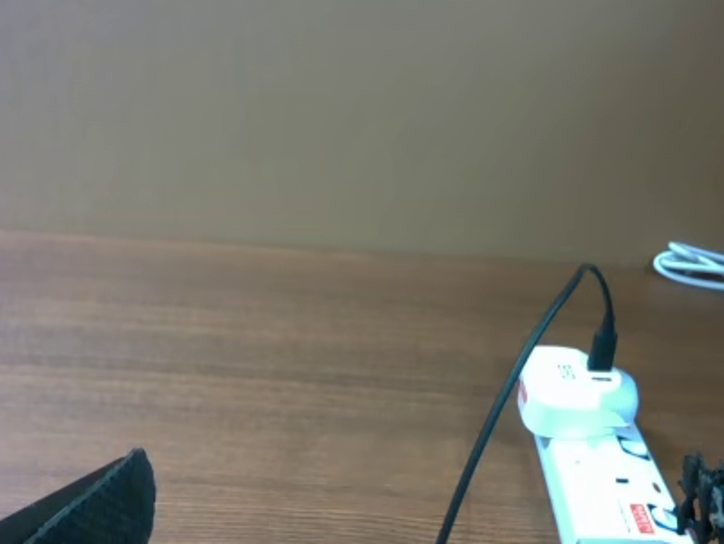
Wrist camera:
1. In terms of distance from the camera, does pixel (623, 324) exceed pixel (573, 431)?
yes
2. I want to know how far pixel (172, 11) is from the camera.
Roughly 564 millimetres.
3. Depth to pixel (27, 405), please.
Somewhere near 400 millimetres.
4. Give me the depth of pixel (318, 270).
Roughly 597 millimetres.
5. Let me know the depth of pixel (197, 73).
Roughly 586 millimetres from the viewpoint.
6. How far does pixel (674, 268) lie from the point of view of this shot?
614 millimetres or so.
